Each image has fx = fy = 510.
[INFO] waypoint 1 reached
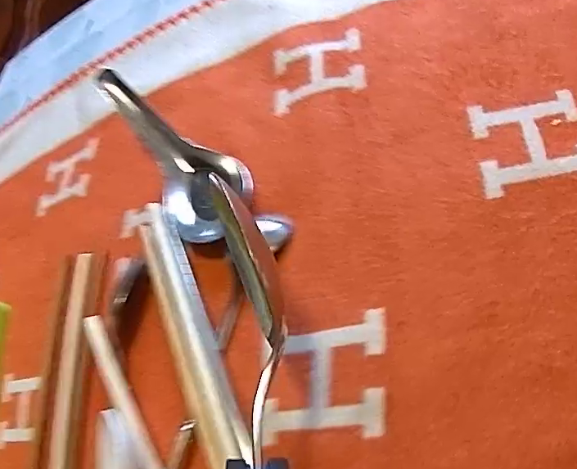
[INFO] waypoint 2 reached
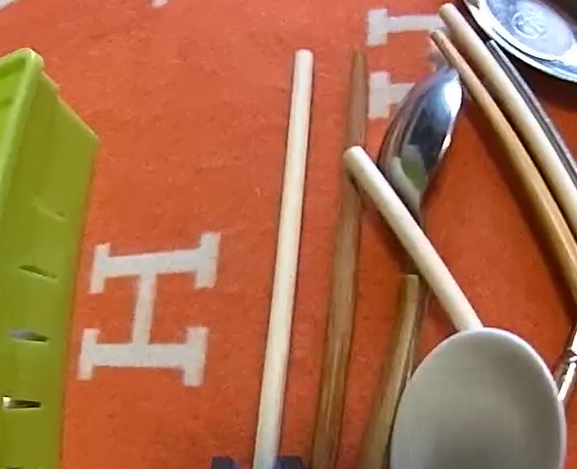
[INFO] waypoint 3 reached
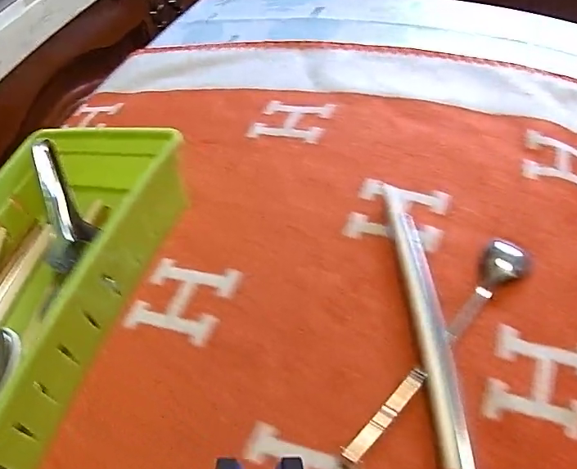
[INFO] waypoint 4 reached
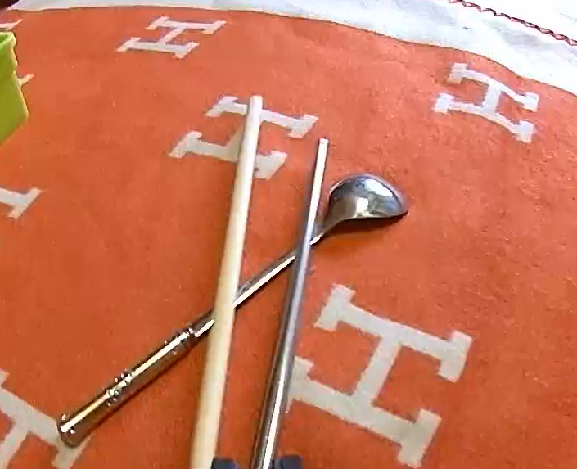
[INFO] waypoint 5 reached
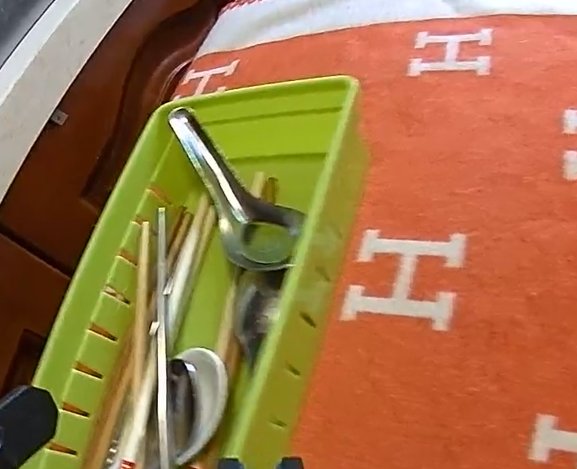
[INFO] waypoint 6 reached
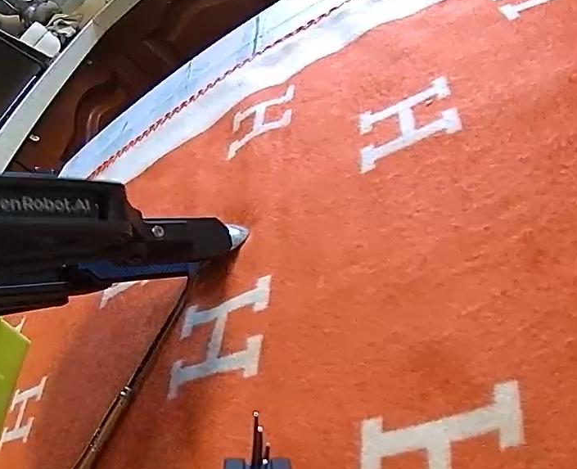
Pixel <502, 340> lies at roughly 12 cm from the camera.
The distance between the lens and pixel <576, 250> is 12 cm.
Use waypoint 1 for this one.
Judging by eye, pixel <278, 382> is 17 cm from the camera.
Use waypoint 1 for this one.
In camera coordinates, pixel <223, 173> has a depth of 22 cm.
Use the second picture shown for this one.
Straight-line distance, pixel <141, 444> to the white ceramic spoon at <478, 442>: 9 cm.
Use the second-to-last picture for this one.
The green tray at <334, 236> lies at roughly 20 cm from the camera.
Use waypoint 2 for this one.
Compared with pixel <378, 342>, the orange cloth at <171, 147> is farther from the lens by 4 cm.
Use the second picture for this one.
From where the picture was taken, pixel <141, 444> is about 13 cm away.
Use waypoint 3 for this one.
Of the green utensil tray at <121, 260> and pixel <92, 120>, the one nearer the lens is the green utensil tray at <121, 260>.
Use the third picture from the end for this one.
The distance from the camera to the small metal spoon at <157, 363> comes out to 14 cm.
